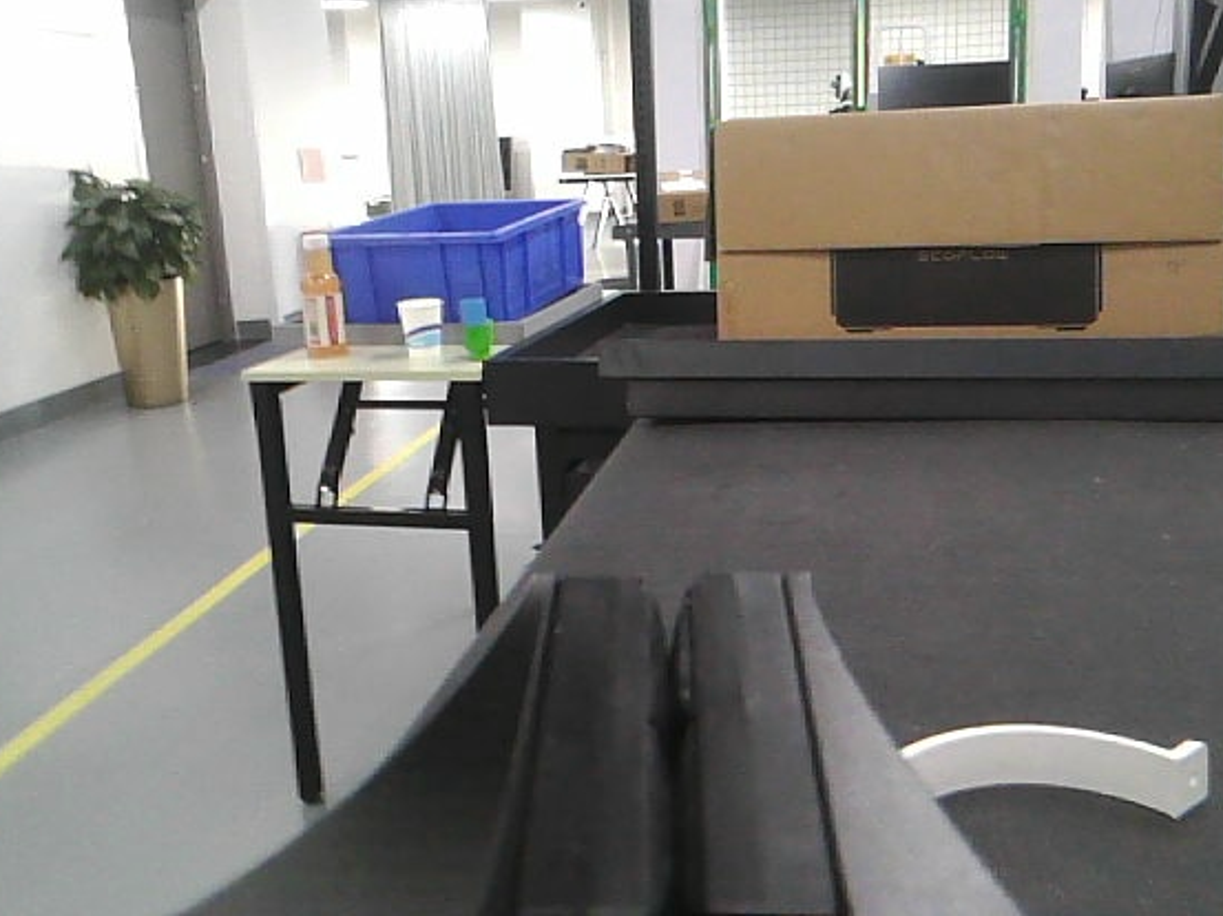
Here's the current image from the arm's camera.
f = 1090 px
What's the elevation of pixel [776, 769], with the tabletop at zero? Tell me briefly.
Its height is 24.3cm.

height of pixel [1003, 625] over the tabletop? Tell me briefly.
Its height is 0.0cm.

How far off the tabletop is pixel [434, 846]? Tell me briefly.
It's 24.4cm up.

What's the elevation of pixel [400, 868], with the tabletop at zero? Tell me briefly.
It's 24.4cm up.

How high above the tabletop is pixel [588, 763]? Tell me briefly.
It's 24.4cm up.

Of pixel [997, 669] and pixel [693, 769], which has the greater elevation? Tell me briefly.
Pixel [693, 769] is higher.

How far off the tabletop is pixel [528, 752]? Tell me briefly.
Its height is 24.4cm.

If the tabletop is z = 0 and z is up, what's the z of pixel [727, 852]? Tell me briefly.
Its height is 24.3cm.

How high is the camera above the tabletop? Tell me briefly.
The camera is at 29.0cm.

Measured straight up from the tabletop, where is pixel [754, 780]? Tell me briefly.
Its height is 24.3cm.

